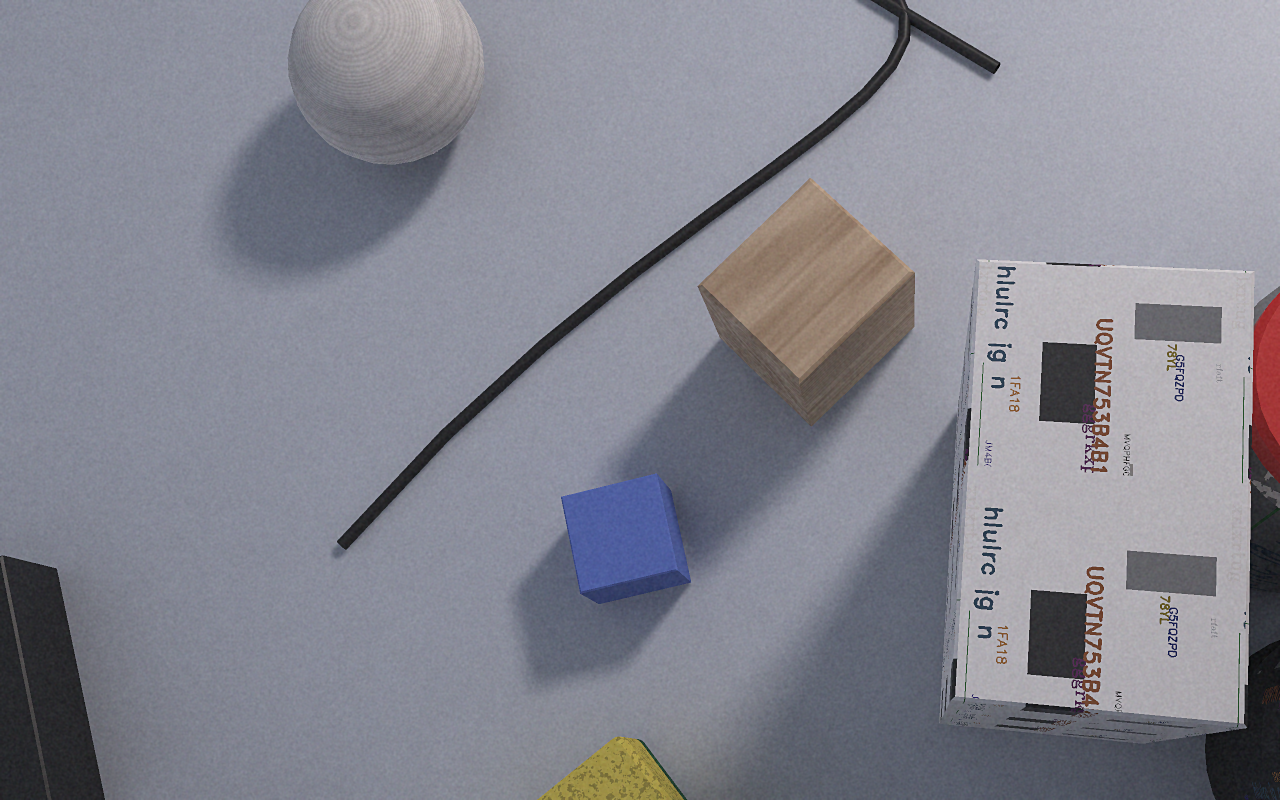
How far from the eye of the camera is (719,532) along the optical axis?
0.511m

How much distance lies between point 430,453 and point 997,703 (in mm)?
250

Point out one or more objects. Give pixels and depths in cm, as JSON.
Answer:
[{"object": "ball", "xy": [386, 75], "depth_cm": 50.3}, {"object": "cube", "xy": [625, 539], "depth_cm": 48.4}]

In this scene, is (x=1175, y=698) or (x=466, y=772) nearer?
(x=1175, y=698)

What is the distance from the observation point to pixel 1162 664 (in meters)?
0.331

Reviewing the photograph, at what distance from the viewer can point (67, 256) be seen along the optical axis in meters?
0.577

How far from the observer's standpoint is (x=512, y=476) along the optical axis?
20.77 inches

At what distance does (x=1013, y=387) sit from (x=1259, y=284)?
193mm

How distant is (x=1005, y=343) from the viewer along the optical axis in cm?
35.3

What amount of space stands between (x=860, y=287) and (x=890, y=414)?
0.214ft

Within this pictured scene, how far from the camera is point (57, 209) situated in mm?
582

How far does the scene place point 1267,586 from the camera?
18.17 inches

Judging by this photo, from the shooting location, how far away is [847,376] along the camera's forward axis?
1.631 ft

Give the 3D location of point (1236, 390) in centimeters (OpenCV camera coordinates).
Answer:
(13.1, -0.2, 34.2)

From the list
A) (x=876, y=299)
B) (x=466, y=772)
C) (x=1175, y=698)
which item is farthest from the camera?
(x=466, y=772)

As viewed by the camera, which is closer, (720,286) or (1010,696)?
(1010,696)

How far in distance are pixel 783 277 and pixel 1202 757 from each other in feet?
0.633

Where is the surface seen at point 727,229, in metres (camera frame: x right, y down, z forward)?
(0.030, -0.059, 0.535)
